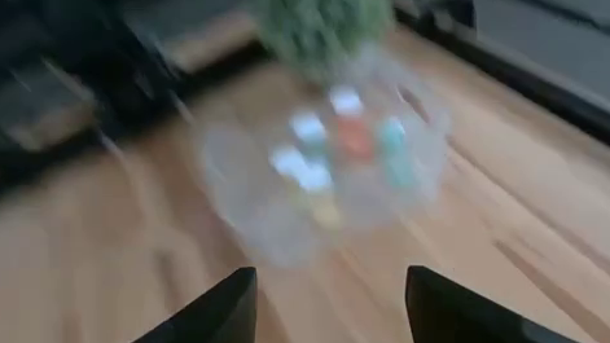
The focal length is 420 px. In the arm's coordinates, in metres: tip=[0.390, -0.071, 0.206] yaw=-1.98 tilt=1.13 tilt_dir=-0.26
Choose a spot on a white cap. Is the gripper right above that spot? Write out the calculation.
White cap: pixel (345, 99)
Where the gripper would land: below the picture
Error right in the picture ≈ -0.006 m
Error up in the picture ≈ 0.284 m
Picture right, in the arm's axes = (cos(yaw), sin(yaw)) = (cos(-1.98), sin(-1.98)) = (-0.398, -0.917)
Picture up, in the arm's axes = (-sin(yaw), cos(yaw)) = (0.917, -0.398)
Move = error right · picture right + error up · picture up = -0.006 · (-0.398, -0.917) + 0.284 · (0.917, -0.398) = (0.263, -0.108) m
Goal = tip + move = (0.390, -0.071) + (0.263, -0.108) = (0.653, -0.179) m
Distance to move = √(0.263² + (-0.108)²) = 0.284 m
Lined up (within 0.02 m)? 0.284 ≥ 0.02, so no
